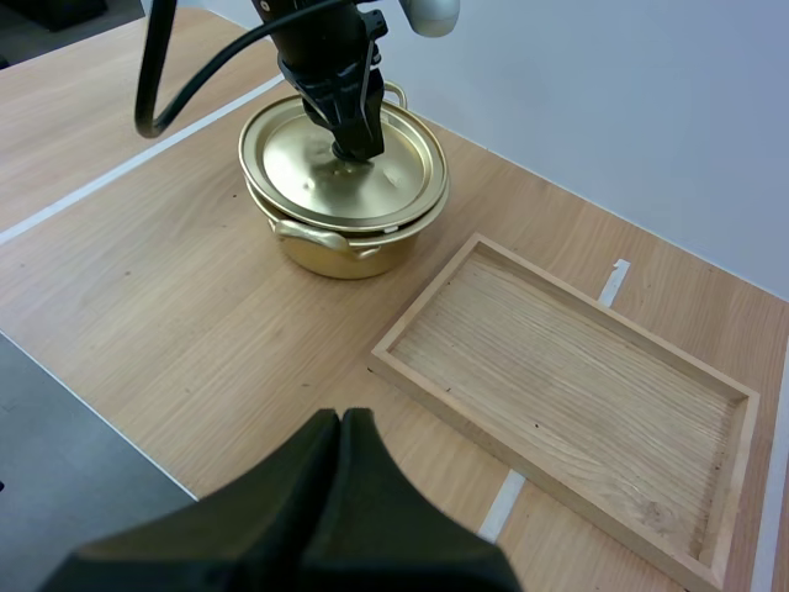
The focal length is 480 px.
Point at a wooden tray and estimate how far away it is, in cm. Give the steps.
Position in the image: (634, 432)
Endpoints: (428, 288), (737, 502)
Size in pixels = √((737 − 428)² + (502 − 288)²) = 376 px
True size ≈ 25.8 cm
Distance from the camera = focal length × true size ÷ size in pixels = 480 × 25.8 ÷ 376 = 32.9 cm
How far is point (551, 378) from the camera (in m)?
0.370
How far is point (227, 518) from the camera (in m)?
0.062
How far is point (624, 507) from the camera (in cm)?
31.9
